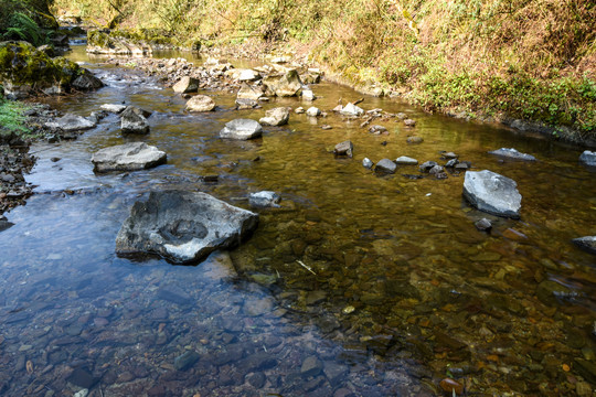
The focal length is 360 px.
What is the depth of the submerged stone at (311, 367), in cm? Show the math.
Edges: (301, 365), (322, 365)
Actual size ≈ 14.7 cm
Size in pixels = 322 - 301 = 21 px
Distance from the camera = focal length × actual size / size in pixels = 360 × 14.7 / 21 = 252.0 cm
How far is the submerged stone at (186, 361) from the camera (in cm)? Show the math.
Edges: (175, 368), (198, 353)
Actual size ≈ 19.2 cm
Size in pixels = √((198 - 175)² + (368 - 353)²) = 27 px
Distance from the camera = focal length × actual size / size in pixels = 360 × 19.2 / 27 = 256.0 cm
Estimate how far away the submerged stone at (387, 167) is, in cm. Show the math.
Edges: (375, 166), (397, 166)
Actual size ≈ 36.2 cm
Size in pixels = 397 - 375 = 22 px
Distance from the camera = focal length × actual size / size in pixels = 360 × 36.2 / 22 = 592.4 cm
